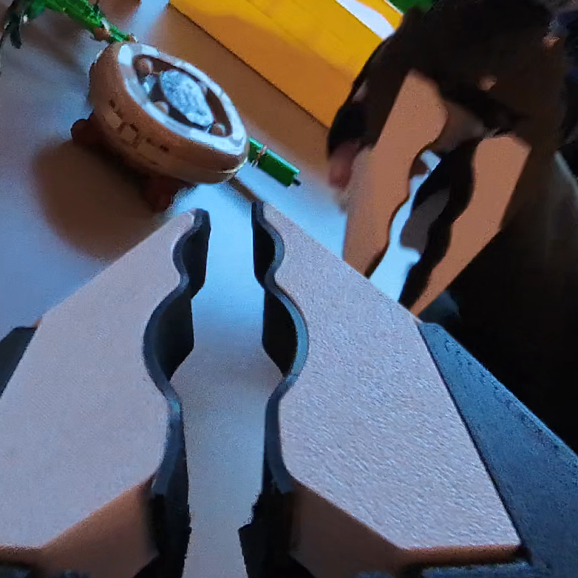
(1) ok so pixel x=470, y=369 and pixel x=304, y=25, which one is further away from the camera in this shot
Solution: Pixel x=304, y=25
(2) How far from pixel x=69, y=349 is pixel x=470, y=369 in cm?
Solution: ~6.0 centimetres
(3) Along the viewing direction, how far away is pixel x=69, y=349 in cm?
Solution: ~8.8 centimetres
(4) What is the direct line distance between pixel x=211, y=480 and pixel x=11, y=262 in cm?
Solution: ~12.9 centimetres
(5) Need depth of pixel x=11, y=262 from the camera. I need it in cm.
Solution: ~25.3 centimetres
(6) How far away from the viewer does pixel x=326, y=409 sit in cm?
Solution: ~8.2 centimetres
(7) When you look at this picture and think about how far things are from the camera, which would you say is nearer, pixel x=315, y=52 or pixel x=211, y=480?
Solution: Pixel x=211, y=480
